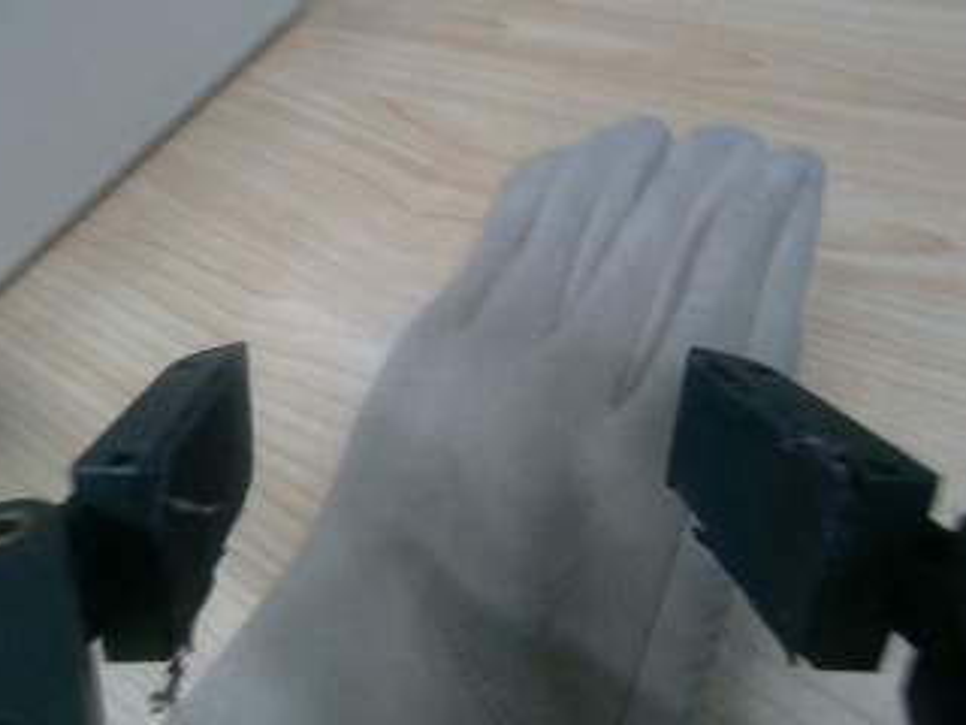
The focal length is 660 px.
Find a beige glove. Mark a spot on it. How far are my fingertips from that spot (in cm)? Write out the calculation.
Where the fingertips would meet: at (449, 400), depth ≈ 11.2 cm
Beige glove: at (499, 593), depth ≈ 12.8 cm
Ahead = object depth - fingertip depth = 12.8 - 11.2 = 1.6 cm
Right of the fingertips ≈ 1.1 cm
Down from the fingertips ≈ 3.9 cm
Total distance = √(ahead² + right² + down²) = √(1.6² + 1.1² + 3.9²) = 4.4 cm
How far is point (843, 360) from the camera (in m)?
0.161
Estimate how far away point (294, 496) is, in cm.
17.1
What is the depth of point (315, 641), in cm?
14.1
